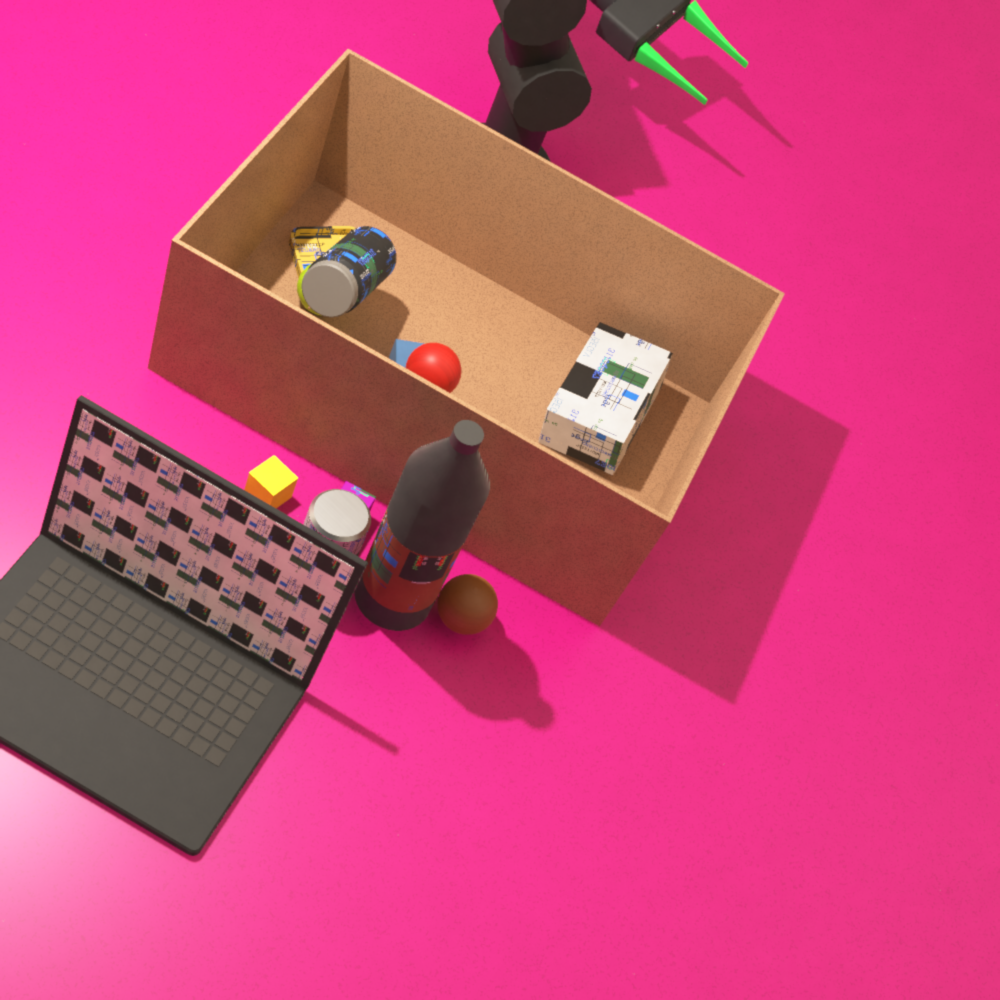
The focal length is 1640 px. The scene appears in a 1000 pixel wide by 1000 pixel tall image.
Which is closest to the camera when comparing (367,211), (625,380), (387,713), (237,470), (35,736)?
(35,736)

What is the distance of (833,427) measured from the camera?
2.163 meters

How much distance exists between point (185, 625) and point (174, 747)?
0.140 metres

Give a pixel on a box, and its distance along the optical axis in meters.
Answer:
[605, 398], 1.976 meters

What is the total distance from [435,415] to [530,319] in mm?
410

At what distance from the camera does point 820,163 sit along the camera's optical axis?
246.6 centimetres

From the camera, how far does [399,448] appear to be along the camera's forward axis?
1.804m

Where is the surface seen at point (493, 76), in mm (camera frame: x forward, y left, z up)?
(2361, 9, 609)

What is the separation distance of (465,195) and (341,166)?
17.5 cm

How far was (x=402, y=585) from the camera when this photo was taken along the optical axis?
1.720 m

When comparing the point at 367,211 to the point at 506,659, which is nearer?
the point at 506,659

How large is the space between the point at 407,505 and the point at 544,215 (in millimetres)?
545

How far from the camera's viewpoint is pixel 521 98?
2.050m

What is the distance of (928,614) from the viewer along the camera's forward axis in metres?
2.029

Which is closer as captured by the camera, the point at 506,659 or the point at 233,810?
the point at 233,810

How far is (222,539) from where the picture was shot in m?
1.629

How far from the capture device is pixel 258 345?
1.783 m

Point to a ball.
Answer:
(467, 604)

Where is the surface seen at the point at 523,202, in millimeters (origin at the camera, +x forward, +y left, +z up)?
(2015, -29, 365)
